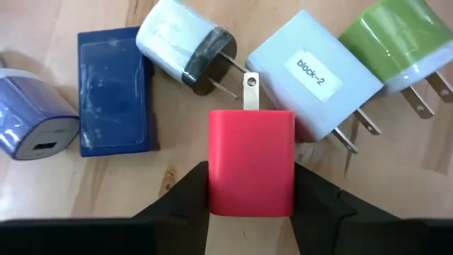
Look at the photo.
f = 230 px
In the frame, the red block near (250, 134) relative to the dark blue box near (115, 69) is on the right.
The answer for where the dark blue box near (115, 69) is vertically in the image relative to the red block near (250, 134) is up.
